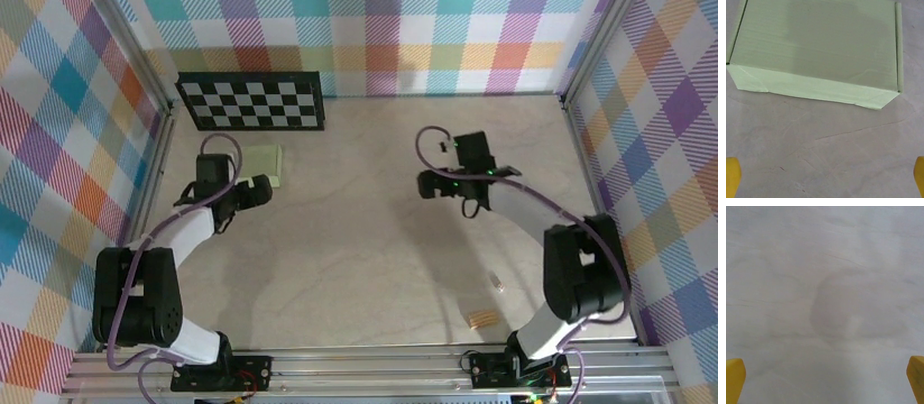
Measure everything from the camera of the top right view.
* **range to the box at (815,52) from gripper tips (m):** 0.093
